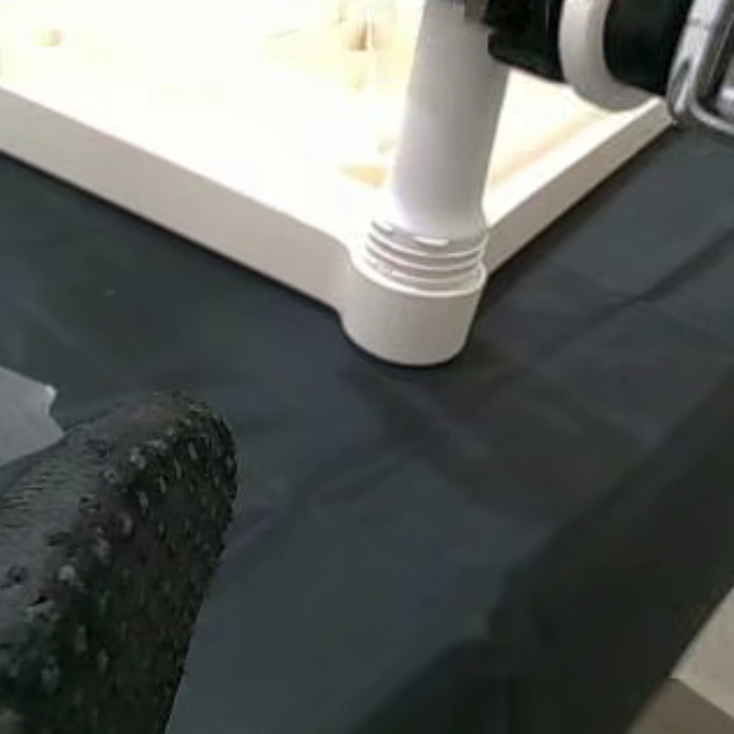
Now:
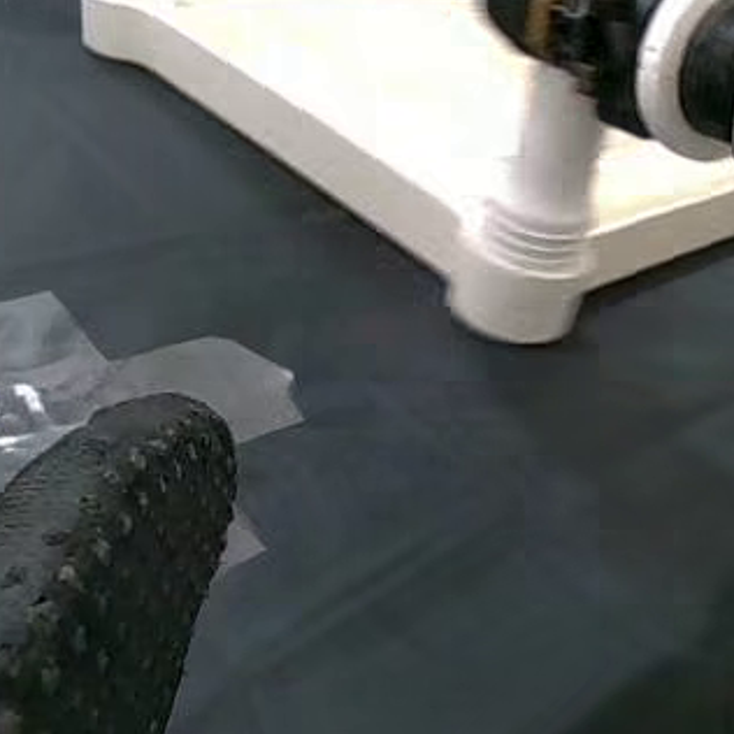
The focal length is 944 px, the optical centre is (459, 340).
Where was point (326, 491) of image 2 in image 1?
hidden
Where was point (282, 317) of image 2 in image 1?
[71, 349]
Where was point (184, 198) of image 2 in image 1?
out of view
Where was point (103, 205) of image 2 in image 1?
out of view
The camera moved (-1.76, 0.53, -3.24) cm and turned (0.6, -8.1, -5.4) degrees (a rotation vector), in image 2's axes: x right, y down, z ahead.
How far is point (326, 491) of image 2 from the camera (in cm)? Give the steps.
Same point in image 1: hidden, so can't triangulate
Depth by eye ≈ 29.7 cm
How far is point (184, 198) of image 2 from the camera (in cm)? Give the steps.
Same point in image 1: out of view, so can't triangulate
Depth by eye ≈ 44.0 cm
